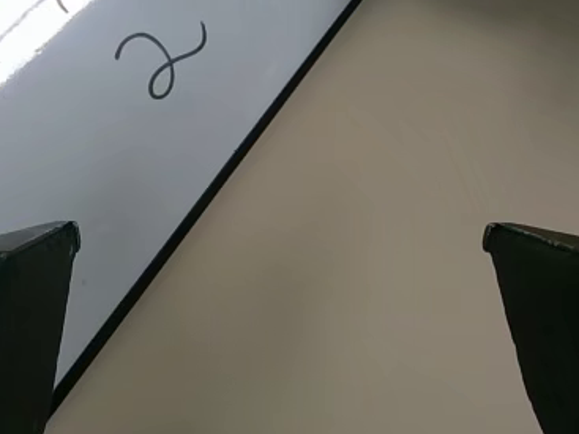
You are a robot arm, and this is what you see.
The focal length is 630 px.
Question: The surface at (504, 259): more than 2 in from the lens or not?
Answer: Yes.

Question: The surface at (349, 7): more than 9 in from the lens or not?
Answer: Yes.

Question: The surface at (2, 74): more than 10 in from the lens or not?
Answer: No.

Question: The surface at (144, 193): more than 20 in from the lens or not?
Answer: No.

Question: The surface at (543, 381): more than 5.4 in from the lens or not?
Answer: No.

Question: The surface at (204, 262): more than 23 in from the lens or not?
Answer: No.

